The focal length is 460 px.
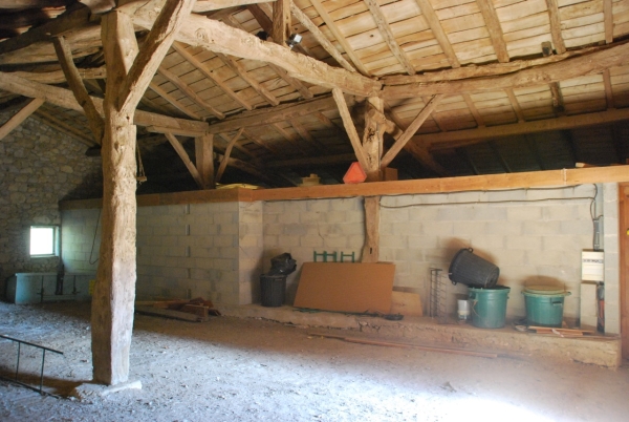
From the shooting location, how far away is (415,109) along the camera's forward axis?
267 inches

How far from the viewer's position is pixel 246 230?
683 centimetres

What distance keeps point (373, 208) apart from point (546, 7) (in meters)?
2.88

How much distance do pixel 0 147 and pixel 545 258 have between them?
9178mm

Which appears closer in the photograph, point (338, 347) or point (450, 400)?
point (450, 400)

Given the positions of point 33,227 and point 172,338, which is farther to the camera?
point 33,227

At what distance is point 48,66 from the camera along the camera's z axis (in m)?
5.86

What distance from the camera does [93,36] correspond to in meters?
4.34

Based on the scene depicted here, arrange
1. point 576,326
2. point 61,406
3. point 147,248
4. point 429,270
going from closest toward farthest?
point 61,406, point 576,326, point 429,270, point 147,248

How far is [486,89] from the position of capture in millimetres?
5770

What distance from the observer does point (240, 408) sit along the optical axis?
3.35 metres

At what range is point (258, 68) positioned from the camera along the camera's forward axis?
6.25 metres

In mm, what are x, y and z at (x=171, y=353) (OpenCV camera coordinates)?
(-1503, 1492, 4828)

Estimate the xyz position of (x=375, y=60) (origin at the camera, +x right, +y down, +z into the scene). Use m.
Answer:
(0.77, -1.89, 5.78)

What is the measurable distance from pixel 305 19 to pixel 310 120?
2.70m

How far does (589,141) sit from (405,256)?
400 cm

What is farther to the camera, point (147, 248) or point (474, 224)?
point (147, 248)

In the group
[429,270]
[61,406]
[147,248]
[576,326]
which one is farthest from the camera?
[147,248]

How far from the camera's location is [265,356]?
4.72 m

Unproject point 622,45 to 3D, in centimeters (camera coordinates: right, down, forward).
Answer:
(323, -174, 483)

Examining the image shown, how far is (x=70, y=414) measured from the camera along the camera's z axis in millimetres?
3217

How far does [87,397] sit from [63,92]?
4354mm

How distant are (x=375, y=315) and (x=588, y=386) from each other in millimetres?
2408
